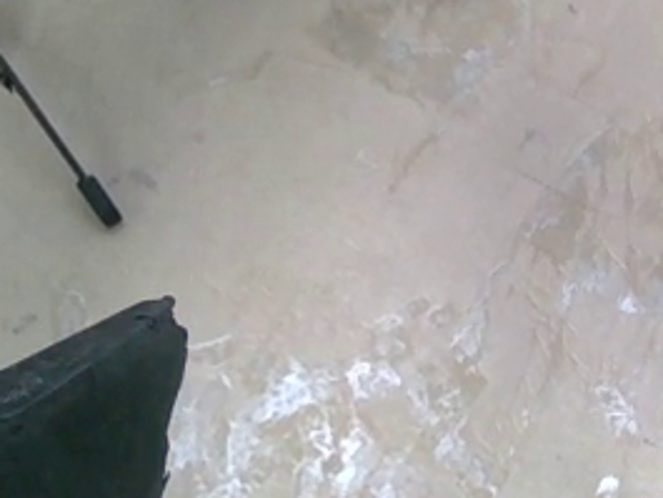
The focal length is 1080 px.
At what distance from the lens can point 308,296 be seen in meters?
0.455

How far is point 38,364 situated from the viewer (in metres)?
0.127

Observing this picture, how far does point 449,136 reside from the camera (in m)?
0.477

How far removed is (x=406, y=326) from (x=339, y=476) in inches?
2.54

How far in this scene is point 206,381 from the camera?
1.460ft

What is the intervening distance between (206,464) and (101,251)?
0.311 feet

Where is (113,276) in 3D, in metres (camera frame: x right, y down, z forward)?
(-0.083, 0.010, 0.457)

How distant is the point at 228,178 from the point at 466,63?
117mm

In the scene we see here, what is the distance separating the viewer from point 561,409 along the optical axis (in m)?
0.442

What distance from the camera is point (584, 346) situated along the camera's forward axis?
45.0 centimetres

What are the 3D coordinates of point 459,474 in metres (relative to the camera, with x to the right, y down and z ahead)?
(0.052, 0.089, 0.435)

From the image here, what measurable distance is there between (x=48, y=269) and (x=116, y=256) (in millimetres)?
25

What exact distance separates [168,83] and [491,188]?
145 mm

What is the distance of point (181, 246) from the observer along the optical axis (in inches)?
18.15

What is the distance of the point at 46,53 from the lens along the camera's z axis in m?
0.485

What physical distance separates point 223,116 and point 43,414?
36.9 centimetres

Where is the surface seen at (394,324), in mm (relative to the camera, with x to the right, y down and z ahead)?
(27, 31, 452)

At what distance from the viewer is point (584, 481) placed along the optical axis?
17.07 inches
